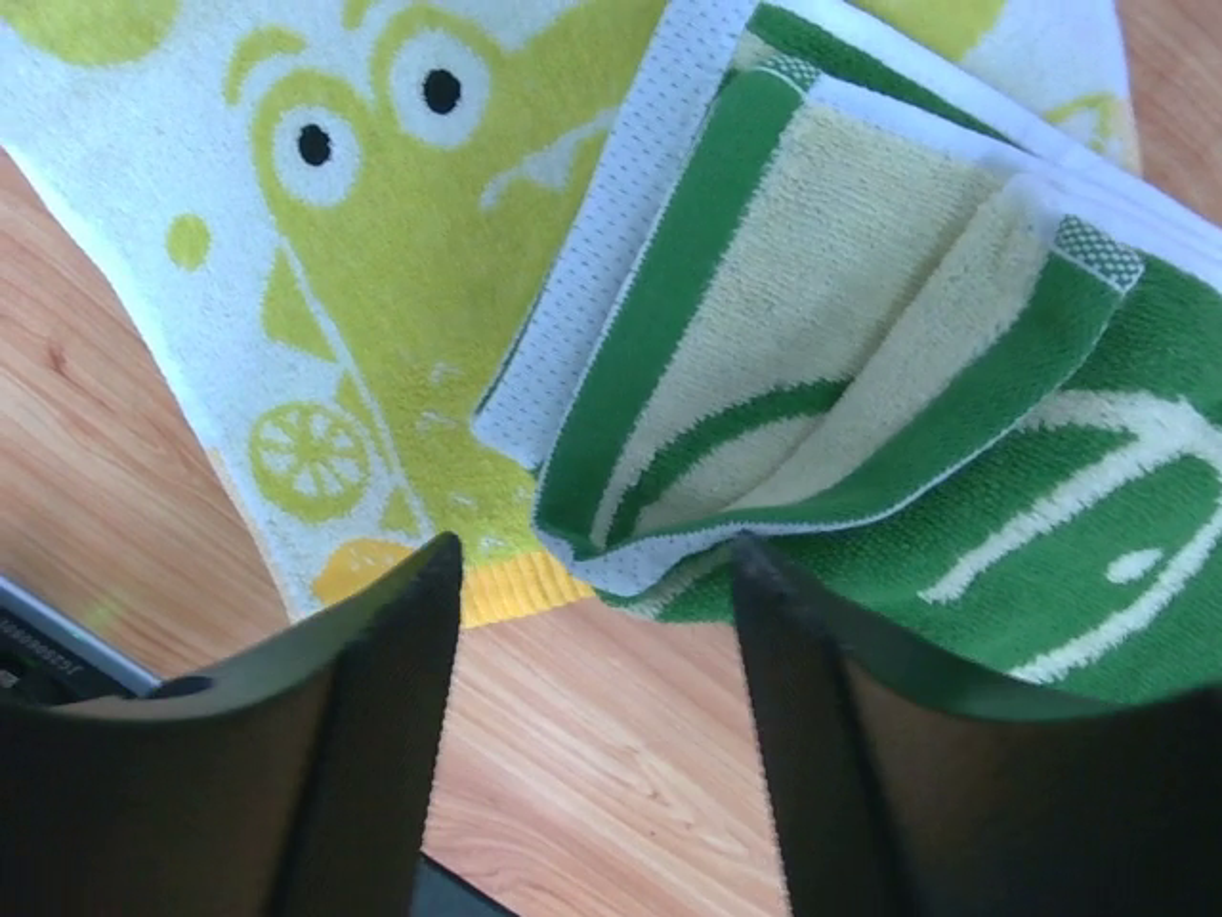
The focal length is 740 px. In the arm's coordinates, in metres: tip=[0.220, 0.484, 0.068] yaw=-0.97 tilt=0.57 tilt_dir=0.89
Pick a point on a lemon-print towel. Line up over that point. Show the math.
Lemon-print towel: pixel (319, 191)
Spot straight below the gripper: (598, 552)
Error right in the picture ~ -0.077 m
Error up in the picture ~ 0.071 m
Picture right, in the arm's axes = (cos(yaw), sin(yaw)) = (cos(-0.97), sin(-0.97)) = (0.565, -0.825)
Picture up, in the arm's axes = (-sin(yaw), cos(yaw)) = (0.825, 0.565)
Move = error right * picture right + error up * picture up = -0.077 * (0.565, -0.825) + 0.071 * (0.825, 0.565) = (0.015, 0.104) m
Target = tip + move = (0.220, 0.484) + (0.015, 0.104) = (0.235, 0.588) m
Distance to move = sqrt(0.015**2 + 0.104**2) = 0.105 m
Lined up before moving (within 0.02 m)? 0.105 >= 0.02, so no
